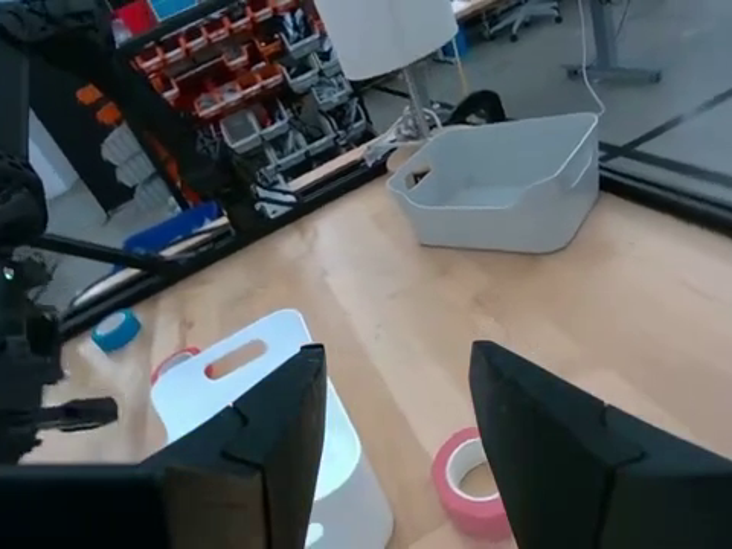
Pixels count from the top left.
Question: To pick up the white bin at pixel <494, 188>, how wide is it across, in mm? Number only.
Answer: 197

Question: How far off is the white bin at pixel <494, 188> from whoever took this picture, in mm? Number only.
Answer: 603

